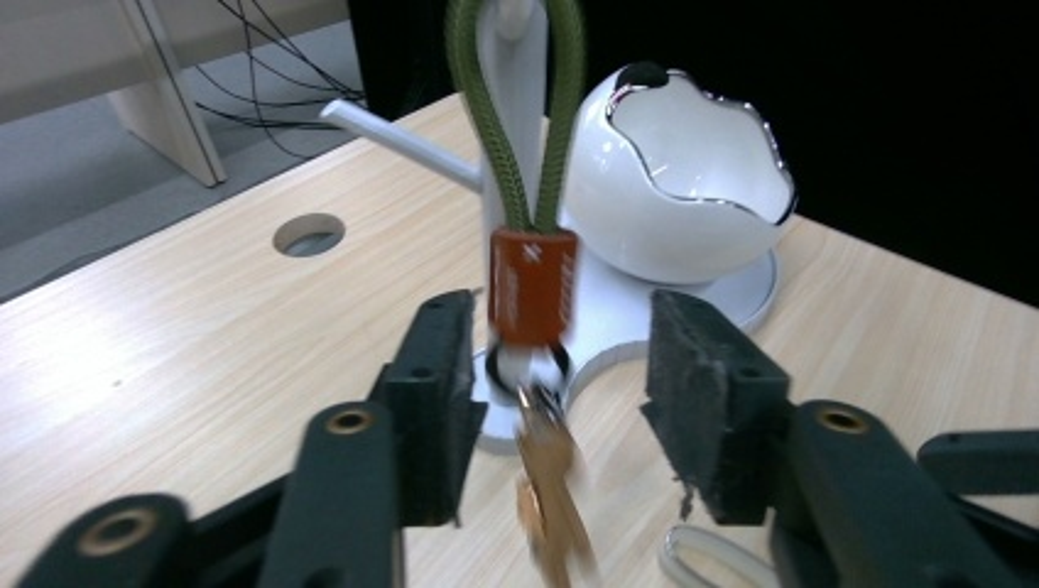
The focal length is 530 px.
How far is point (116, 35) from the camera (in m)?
1.194
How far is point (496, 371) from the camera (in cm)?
15.3
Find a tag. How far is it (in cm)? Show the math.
Pixel: (532, 258)
Edges: (529, 343), (534, 233)
Apparent span = sqrt((534 - 529)**2 + (343 - 233)**2) = 110 px
Actual span ~ 3.0 cm
Distance from the camera = focal length * actual span / apparent span = 530 * 3.0 / 110 = 14.5 cm
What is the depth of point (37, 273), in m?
1.239
